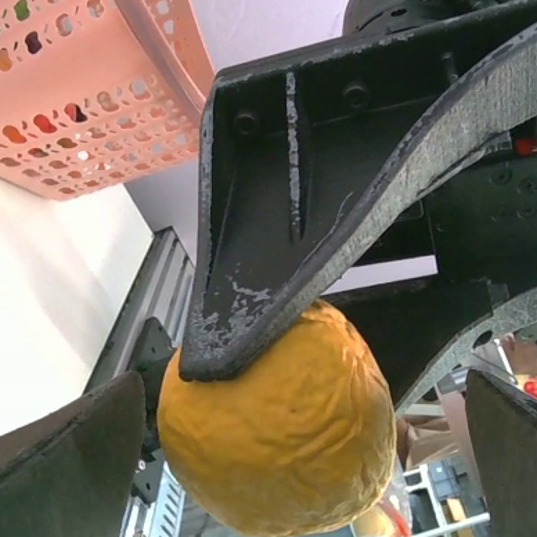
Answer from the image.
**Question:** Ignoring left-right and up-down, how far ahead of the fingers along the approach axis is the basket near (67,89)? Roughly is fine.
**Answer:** 24 centimetres

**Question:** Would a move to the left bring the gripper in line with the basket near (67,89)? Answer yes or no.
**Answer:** yes

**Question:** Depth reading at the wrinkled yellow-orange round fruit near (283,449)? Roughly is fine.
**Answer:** 11 centimetres

